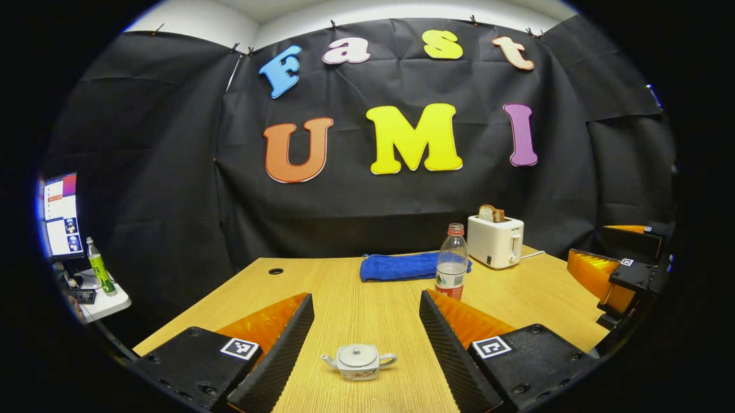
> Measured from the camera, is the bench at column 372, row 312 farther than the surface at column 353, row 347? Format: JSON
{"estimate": true}
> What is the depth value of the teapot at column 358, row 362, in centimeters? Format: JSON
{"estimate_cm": 19.7}
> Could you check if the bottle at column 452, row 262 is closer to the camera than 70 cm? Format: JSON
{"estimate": true}
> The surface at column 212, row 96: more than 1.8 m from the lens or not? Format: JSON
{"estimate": false}
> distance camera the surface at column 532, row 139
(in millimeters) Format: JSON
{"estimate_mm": 644}
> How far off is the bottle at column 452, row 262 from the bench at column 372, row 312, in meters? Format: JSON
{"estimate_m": 0.217}
